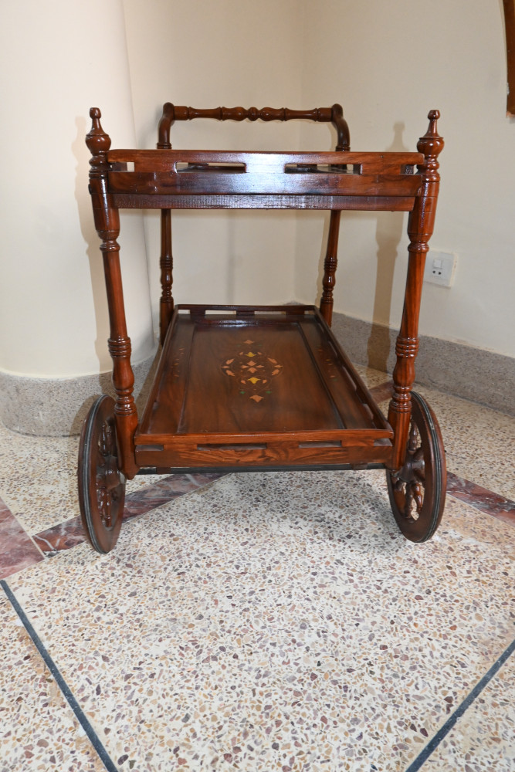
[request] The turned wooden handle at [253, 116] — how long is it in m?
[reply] 0.381
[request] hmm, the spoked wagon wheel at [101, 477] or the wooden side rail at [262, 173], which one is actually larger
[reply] wooden side rail
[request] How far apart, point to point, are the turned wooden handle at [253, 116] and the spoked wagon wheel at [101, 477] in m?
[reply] 0.817
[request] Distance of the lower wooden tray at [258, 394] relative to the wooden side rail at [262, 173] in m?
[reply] 0.415
